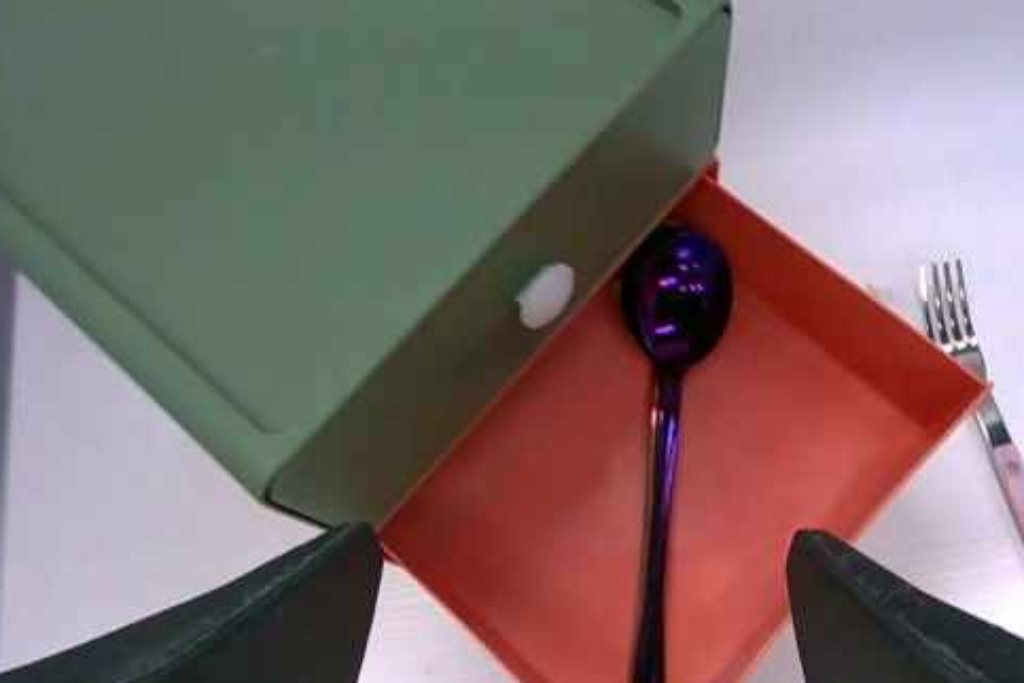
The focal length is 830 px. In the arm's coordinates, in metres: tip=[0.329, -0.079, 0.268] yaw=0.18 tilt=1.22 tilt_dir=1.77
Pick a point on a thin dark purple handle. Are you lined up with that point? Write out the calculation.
Thin dark purple handle: at (647, 671)
Spot straight below the gripper: (625, 648)
Gap right in the picture: about 0.009 m
Gap up in the picture: about -0.009 m
Picture right, in the arm's axes = (cos(yaw), sin(yaw)) = (cos(0.18), sin(0.18)) = (0.984, 0.179)
Picture up, in the arm's axes = (-sin(yaw), cos(yaw)) = (-0.179, 0.984)
Move = gap right * picture right + gap up * picture up = 0.009 * (0.984, 0.179) + (-0.009) * (-0.179, 0.984) = (0.010, -0.007) m
Goal = tip + move = (0.329, -0.079) + (0.010, -0.007) = (0.339, -0.086) m
Length of the move = sqrt(0.010^2 + (-0.007)^2) = 0.012 m
Lined up (within 0.02 m)? 0.012 < 0.02, so yes
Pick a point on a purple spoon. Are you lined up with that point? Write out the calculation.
Purple spoon: at (675, 278)
Spot straight below the gripper: (625, 648)
Gap right in the picture: about 0.021 m
Gap up in the picture: about 0.138 m
Picture right, in the arm's axes = (cos(yaw), sin(yaw)) = (cos(0.18), sin(0.18)) = (0.984, 0.179)
Picture up, in the arm's axes = (-sin(yaw), cos(yaw)) = (-0.179, 0.984)
Move = gap right * picture right + gap up * picture up = 0.021 * (0.984, 0.179) + 0.138 * (-0.179, 0.984) = (-0.004, 0.140) m
Goal = tip + move = (0.329, -0.079) + (-0.004, 0.140) = (0.325, 0.061) m
Length of the move = sqrt((-0.004)^2 + 0.140^2) = 0.140 m
Lined up (within 0.02 m)? 0.140 >= 0.02, so no
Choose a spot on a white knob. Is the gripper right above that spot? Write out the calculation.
White knob: at (543, 300)
Spot straight below the gripper: (625, 648)
Gap right in the picture: about -0.019 m
Gap up in the picture: about 0.087 m
Picture right, in the arm's axes = (cos(yaw), sin(yaw)) = (cos(0.18), sin(0.18)) = (0.984, 0.179)
Picture up, in the arm's axes = (-sin(yaw), cos(yaw)) = (-0.179, 0.984)
Move = gap right * picture right + gap up * picture up = -0.019 * (0.984, 0.179) + 0.087 * (-0.179, 0.984) = (-0.034, 0.082) m
Goal = tip + move = (0.329, -0.079) + (-0.034, 0.082) = (0.295, 0.003) m
Length of the move = sqrt((-0.034)^2 + 0.082^2) = 0.089 m
Lined up (within 0.02 m)? 0.089 >= 0.02, so no
